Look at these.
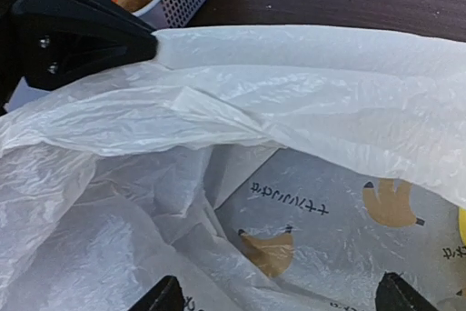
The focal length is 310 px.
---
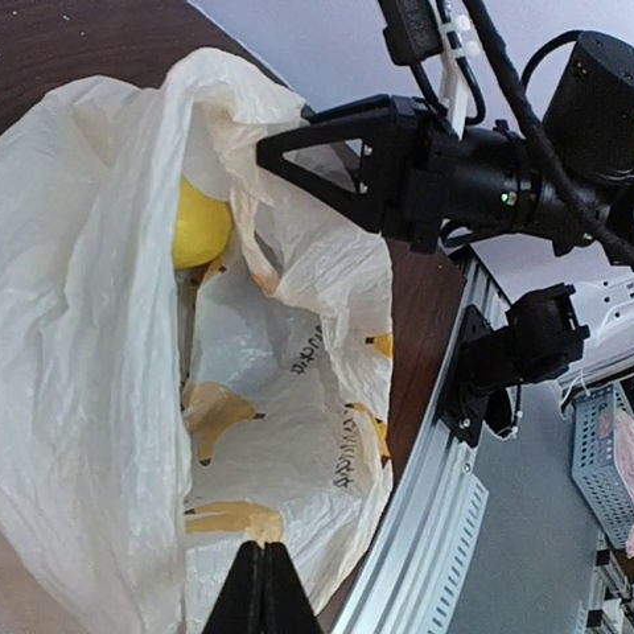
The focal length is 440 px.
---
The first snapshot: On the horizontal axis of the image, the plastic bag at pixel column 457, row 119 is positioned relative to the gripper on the right.
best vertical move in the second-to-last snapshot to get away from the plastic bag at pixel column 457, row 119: down
